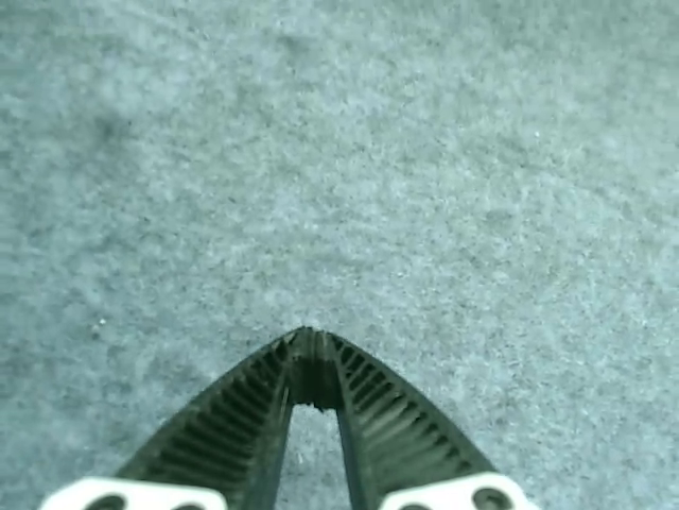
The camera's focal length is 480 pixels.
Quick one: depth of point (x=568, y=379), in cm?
16.4 centimeters
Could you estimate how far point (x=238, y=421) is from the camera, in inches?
3.6 inches
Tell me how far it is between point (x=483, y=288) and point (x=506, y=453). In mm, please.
53 millimeters
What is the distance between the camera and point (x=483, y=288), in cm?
16.3 centimeters
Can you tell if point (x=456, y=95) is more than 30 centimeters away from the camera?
no
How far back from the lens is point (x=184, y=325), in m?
0.134 meters
